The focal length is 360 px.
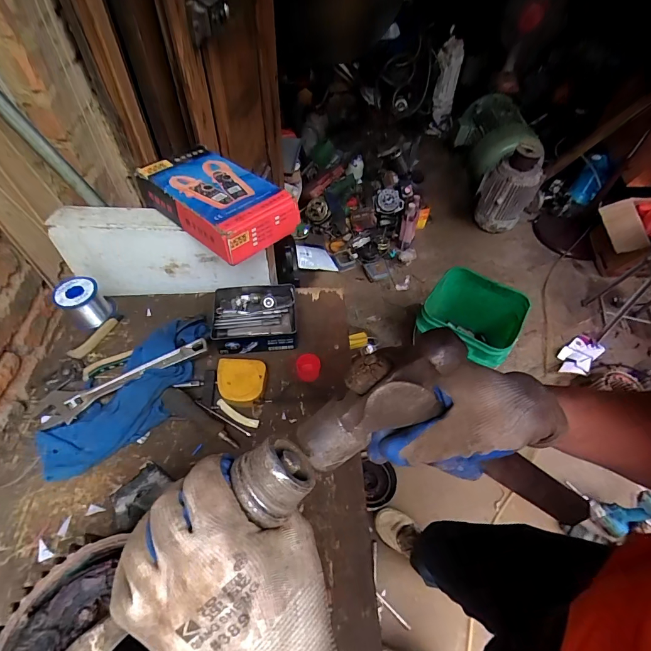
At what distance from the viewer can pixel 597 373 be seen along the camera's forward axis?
1140 millimetres

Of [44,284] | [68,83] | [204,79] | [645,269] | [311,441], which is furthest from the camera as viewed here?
[645,269]

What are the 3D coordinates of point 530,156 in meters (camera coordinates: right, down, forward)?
(0.637, -0.524, 1.121)

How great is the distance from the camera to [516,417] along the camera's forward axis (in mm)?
239

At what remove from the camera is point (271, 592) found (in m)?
0.180

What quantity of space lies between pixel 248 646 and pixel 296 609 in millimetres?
26

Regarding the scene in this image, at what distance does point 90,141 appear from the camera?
57.8 cm

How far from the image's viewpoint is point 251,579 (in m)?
0.178

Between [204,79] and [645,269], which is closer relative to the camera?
[204,79]

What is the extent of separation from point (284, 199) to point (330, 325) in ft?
0.695

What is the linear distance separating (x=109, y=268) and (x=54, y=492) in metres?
0.339

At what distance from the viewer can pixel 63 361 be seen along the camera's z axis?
0.526 meters

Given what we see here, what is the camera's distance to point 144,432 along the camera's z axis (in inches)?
19.02

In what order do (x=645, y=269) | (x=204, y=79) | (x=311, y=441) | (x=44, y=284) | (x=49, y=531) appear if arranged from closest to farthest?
(x=311, y=441), (x=49, y=531), (x=204, y=79), (x=44, y=284), (x=645, y=269)

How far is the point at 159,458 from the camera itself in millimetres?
476

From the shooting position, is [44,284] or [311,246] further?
[311,246]

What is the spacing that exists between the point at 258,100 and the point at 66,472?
0.755 metres

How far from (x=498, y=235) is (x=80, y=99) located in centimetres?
133.1

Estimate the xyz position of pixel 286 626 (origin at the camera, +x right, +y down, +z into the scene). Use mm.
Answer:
(-19, 148, 178)

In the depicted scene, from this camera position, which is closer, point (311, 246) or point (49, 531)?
point (49, 531)

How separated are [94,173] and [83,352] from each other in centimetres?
29.6

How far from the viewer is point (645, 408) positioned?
0.976 feet

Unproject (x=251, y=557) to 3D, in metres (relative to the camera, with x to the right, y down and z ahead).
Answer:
(-0.038, 0.118, 0.183)
